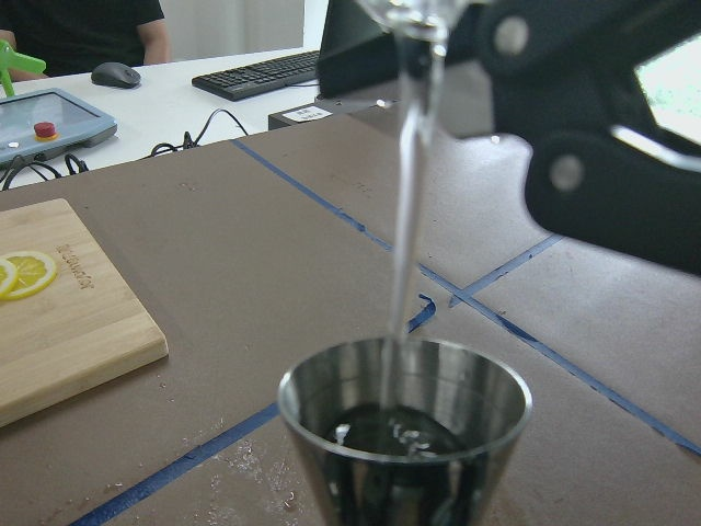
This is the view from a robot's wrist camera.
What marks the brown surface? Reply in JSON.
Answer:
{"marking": "lines of tape", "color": "blue"}
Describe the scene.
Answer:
A clear liquid is being poured into a shiny metal cup on a brown surface marked with blue tape, with a black gripper at the upper right. Lemon slices sit on a wooden board at the left. Behind, a keyboard and mouse rest on a white table where a person in a dark shirt is seated.
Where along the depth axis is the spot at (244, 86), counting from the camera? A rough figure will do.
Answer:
113 cm.
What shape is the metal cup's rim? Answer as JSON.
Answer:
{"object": "metal cup rim", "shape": "round"}
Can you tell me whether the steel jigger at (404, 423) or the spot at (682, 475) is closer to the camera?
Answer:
The steel jigger at (404, 423).
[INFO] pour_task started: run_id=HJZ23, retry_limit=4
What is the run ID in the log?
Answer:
HJZ23
